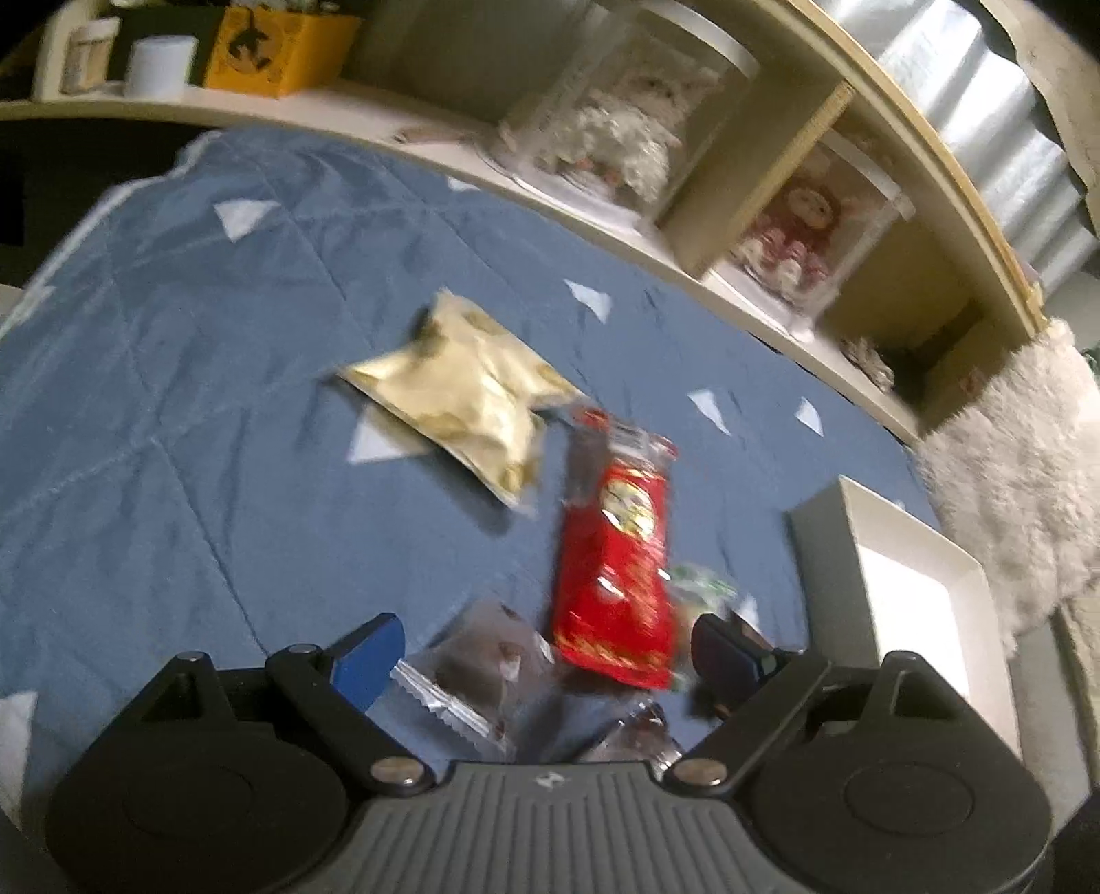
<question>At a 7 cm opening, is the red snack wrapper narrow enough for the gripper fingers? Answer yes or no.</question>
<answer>Yes.</answer>
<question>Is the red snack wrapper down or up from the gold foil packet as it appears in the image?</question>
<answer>Down.</answer>
